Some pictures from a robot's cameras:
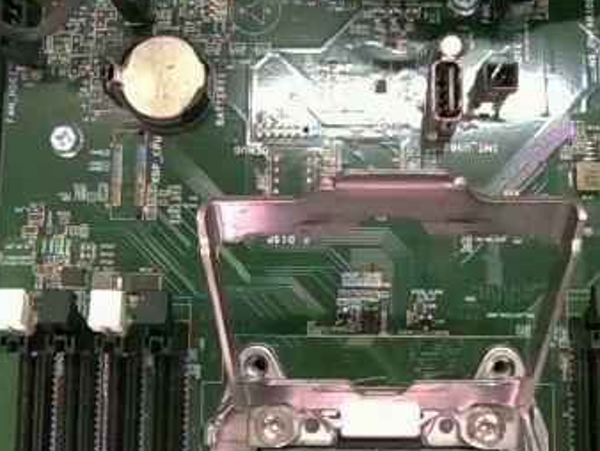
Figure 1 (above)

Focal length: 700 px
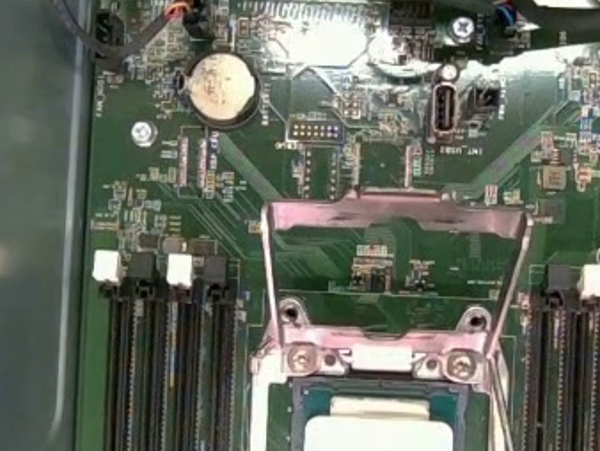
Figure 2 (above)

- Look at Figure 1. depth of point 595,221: 15.9 centimetres
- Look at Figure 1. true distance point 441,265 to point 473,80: 4.5 centimetres
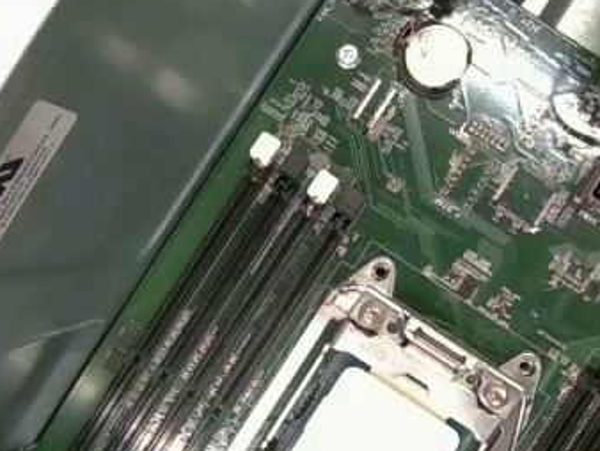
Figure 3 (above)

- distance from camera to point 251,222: 22.6 centimetres
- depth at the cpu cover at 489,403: 21.4 centimetres
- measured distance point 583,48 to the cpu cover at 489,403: 11.7 centimetres
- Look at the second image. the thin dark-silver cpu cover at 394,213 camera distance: 20.8 centimetres
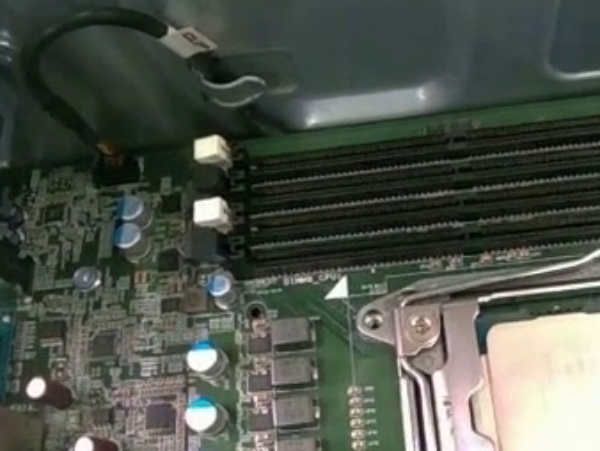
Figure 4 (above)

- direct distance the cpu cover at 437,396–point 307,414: 3.2 centimetres
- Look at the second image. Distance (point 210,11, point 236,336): 9.7 centimetres
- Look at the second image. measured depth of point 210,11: 21.3 centimetres
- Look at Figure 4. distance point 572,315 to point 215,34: 11.5 centimetres
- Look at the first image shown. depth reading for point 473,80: 16.6 centimetres
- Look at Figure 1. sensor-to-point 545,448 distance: 15.2 centimetres
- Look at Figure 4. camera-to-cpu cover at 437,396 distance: 17.0 centimetres
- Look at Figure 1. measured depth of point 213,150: 16.8 centimetres
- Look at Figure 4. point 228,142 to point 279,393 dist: 7.1 centimetres
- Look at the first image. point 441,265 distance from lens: 16.1 centimetres
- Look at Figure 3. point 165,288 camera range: 23.0 centimetres
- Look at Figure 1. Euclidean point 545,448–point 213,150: 10.2 centimetres
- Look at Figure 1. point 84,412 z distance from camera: 15.9 centimetres
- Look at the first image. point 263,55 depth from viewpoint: 17.1 centimetres
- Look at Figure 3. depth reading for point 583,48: 22.1 centimetres
